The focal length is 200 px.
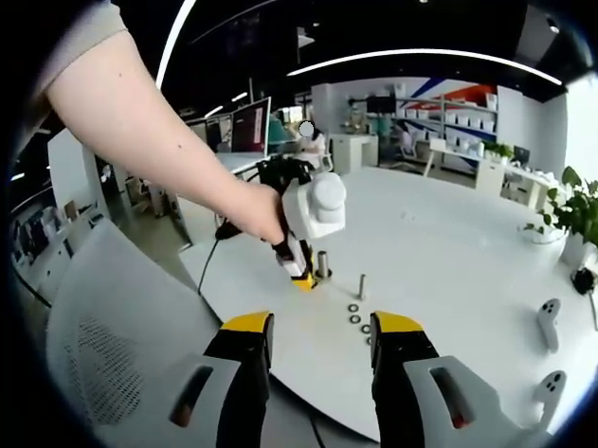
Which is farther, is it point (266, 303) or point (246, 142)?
point (246, 142)

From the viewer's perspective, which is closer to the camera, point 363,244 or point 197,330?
point 197,330

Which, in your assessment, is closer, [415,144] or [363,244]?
[363,244]

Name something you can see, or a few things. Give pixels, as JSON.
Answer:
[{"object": "mesh chair", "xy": [109, 311]}]

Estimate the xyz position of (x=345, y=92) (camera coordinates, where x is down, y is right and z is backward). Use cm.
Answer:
(-394.9, 131.4, -495.6)

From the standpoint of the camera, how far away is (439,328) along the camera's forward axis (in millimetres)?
240

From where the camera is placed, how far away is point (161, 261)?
1.766 m

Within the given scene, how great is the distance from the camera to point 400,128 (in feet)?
12.174

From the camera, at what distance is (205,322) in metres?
0.325

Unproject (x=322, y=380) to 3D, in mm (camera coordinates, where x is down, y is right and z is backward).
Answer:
(214, 28, -213)

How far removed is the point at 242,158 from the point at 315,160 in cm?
178.3

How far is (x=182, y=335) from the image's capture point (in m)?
0.263

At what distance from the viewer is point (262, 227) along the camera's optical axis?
238 mm

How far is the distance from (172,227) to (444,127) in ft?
19.535

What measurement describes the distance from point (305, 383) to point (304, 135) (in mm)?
2732

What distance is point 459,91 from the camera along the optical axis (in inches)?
114.47

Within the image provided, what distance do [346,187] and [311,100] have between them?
5847mm

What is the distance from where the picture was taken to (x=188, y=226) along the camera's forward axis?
1865mm
